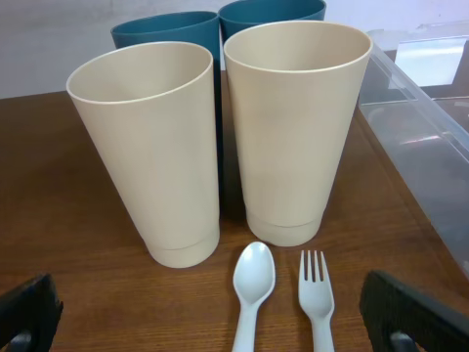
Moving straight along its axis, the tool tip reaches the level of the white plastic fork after 0.113 m.
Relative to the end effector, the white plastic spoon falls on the right.
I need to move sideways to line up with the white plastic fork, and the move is 0.080 m right.
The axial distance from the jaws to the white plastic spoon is 0.126 m.
